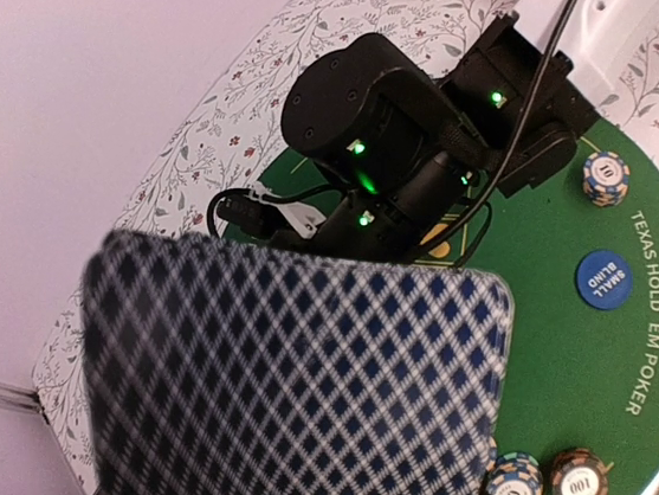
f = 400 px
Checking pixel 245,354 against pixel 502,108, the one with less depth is pixel 245,354.
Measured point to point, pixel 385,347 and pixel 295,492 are 0.025 m apart.
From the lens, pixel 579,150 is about 0.314 m away.
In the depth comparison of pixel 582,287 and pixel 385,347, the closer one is pixel 385,347.
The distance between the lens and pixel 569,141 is 0.183 m.
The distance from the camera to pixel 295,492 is 0.051 m.
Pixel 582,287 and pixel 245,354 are 0.306 m apart.
